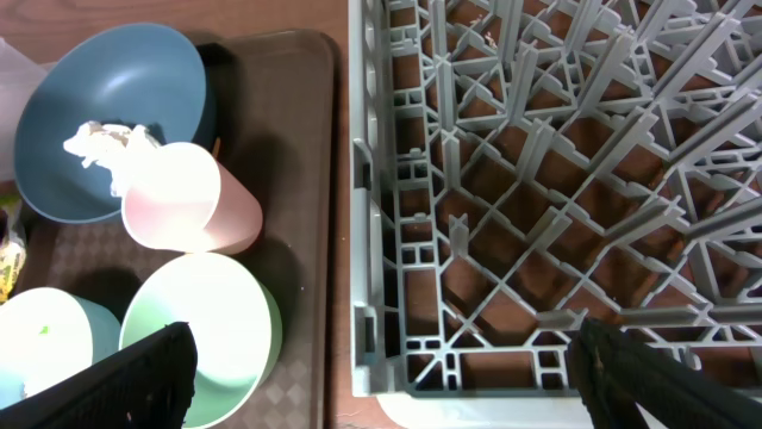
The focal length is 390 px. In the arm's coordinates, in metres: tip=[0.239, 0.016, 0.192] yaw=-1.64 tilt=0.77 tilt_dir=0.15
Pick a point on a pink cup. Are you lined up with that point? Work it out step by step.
Pink cup: at (192, 212)
Going straight down, the gripper lands at: (434, 346)
Gap right in the picture ~ -0.177 m
Gap up in the picture ~ 0.097 m
Picture right, in the arm's axes = (cos(yaw), sin(yaw)) = (cos(-1.64), sin(-1.64)) = (-0.069, -0.998)
Picture up, in the arm's axes = (-sin(yaw), cos(yaw)) = (0.998, -0.069)
Move = gap right * picture right + gap up * picture up = -0.177 * (-0.069, -0.998) + 0.097 * (0.998, -0.069) = (0.109, 0.170) m
Target = tip + move = (0.239, 0.016) + (0.109, 0.170) = (0.348, 0.186) m
Length of the move = sqrt(0.109**2 + 0.170**2) = 0.202 m
Lined up (within 0.02 m)? 0.202 >= 0.02, so no
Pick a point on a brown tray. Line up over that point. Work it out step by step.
Brown tray: at (270, 69)
Going straight down, the gripper lands at: (434, 346)
Gap right in the picture ~ -0.150 m
Gap up in the picture ~ 0.259 m
Picture right, in the arm's axes = (cos(yaw), sin(yaw)) = (cos(-1.64), sin(-1.64)) = (-0.069, -0.998)
Picture up, in the arm's axes = (-sin(yaw), cos(yaw)) = (0.998, -0.069)
Move = gap right * picture right + gap up * picture up = -0.150 * (-0.069, -0.998) + 0.259 * (0.998, -0.069) = (0.269, 0.132) m
Target = tip + move = (0.239, 0.016) + (0.269, 0.132) = (0.508, 0.148) m
Length of the move = sqrt(0.269**2 + 0.132**2) = 0.300 m
Lined up to begin with (within 0.02 m)? 0.300 >= 0.02, so no
